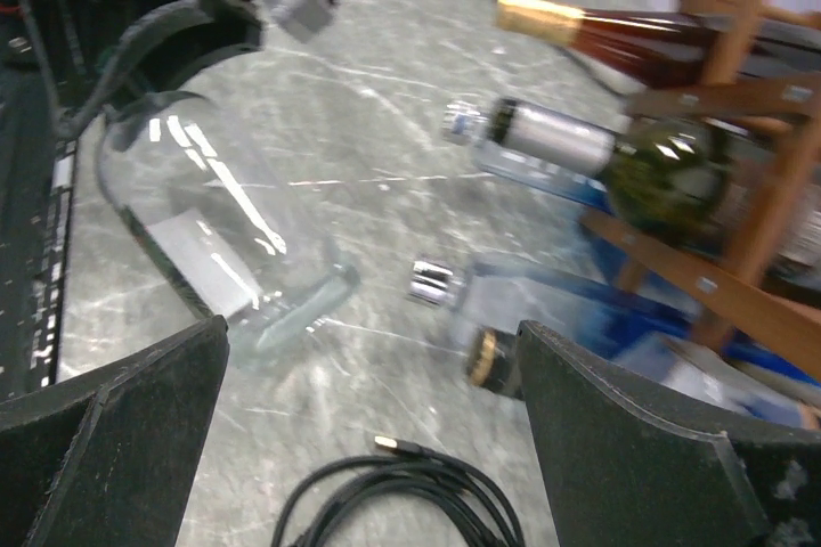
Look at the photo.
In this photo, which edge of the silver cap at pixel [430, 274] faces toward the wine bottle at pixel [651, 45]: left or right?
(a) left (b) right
b
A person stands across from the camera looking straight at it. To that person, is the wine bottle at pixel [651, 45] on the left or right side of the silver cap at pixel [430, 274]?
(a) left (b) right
a
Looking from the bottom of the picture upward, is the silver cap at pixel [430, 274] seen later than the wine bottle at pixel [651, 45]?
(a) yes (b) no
b
